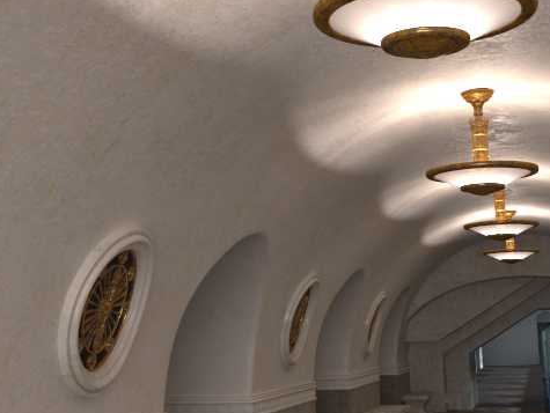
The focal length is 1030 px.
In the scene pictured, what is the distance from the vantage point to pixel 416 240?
58.8ft

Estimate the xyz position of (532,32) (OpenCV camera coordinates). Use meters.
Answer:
(1.87, -1.27, 7.41)

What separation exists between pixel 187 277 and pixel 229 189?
86 cm

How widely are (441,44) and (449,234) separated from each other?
51.1ft

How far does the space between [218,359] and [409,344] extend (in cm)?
1415

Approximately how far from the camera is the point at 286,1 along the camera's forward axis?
6.12m

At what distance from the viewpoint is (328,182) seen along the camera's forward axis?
35.2 feet

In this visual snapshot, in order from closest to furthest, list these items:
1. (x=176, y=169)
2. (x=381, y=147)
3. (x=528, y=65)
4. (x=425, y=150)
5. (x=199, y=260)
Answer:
(x=176, y=169) < (x=528, y=65) < (x=199, y=260) < (x=381, y=147) < (x=425, y=150)

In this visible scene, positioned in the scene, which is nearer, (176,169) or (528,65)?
(176,169)

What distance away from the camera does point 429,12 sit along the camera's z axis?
431cm

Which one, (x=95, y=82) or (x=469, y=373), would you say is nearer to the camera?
(x=95, y=82)

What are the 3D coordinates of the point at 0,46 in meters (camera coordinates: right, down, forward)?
(-1.26, -0.74, 4.71)

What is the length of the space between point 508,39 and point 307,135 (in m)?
2.05

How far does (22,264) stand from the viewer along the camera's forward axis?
6.04 metres

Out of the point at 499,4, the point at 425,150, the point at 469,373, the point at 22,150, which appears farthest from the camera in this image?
the point at 469,373

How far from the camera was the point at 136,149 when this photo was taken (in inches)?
260

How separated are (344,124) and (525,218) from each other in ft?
37.2

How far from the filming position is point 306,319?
13499 millimetres

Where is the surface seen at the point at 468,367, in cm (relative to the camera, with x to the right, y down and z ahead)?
(478, 397, 2549)

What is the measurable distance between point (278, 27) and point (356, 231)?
750 centimetres

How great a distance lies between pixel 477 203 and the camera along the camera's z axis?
17.0m

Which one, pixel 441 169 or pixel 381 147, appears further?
pixel 381 147

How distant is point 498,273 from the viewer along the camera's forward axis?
23.2m
